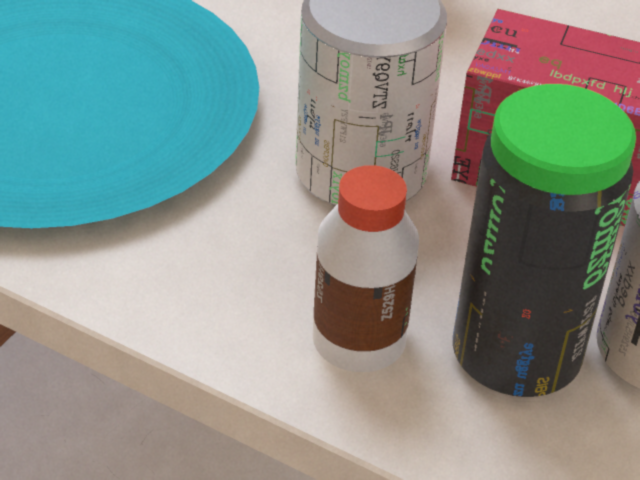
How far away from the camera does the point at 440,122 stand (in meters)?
0.781

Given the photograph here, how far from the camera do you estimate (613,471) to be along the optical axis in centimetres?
60.3

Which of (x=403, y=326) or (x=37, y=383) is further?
(x=37, y=383)

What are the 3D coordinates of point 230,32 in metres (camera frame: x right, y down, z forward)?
(-0.055, -0.127, 0.813)

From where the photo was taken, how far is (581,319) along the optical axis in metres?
0.598

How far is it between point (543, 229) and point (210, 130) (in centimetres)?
25.6

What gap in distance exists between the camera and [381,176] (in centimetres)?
59.4

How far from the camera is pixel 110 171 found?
2.392 feet

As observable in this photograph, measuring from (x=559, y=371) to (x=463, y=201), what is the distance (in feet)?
0.473

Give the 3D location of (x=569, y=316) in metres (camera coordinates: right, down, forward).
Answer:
(0.111, 0.034, 0.590)

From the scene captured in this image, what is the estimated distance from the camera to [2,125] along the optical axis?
0.756 meters

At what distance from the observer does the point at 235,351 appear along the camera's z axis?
25.44 inches

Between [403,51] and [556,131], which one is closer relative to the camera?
[556,131]

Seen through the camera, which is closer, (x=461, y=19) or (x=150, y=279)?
(x=150, y=279)

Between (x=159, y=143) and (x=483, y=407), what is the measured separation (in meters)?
0.245

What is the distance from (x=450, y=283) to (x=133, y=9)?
11.33 inches

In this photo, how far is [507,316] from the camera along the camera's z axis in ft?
1.943
